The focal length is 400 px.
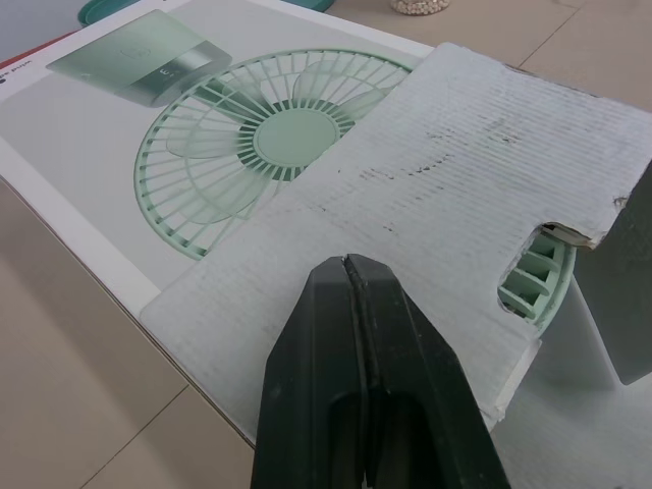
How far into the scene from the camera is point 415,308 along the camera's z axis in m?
0.082

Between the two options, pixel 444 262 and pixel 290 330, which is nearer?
pixel 290 330

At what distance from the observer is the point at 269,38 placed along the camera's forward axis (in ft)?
0.570

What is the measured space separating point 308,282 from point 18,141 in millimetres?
133

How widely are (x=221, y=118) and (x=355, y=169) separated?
56 mm

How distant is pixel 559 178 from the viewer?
4.52 inches

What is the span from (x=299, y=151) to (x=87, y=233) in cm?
7.0

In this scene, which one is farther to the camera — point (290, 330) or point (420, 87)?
point (420, 87)

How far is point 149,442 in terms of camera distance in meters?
0.165

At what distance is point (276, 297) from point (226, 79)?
0.100 meters

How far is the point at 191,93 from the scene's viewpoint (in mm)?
156

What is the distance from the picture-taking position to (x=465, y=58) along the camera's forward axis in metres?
0.151

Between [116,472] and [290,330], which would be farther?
[116,472]

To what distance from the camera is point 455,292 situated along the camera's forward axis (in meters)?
0.099

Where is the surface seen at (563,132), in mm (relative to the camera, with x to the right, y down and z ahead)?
(74, -36, 124)

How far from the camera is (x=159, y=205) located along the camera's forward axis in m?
0.124

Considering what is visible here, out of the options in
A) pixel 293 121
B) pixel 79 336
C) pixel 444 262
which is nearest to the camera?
pixel 444 262

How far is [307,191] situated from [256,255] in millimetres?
26

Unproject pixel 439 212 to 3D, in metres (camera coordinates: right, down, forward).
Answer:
(0.032, -0.010, 0.113)

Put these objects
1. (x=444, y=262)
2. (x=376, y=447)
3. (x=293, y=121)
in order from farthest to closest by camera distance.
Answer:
(x=293, y=121), (x=444, y=262), (x=376, y=447)

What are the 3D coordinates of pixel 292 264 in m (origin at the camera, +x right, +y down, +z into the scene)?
(-0.009, 0.005, 0.108)

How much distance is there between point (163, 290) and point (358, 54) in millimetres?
118

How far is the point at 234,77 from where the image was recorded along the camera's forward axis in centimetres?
15.9
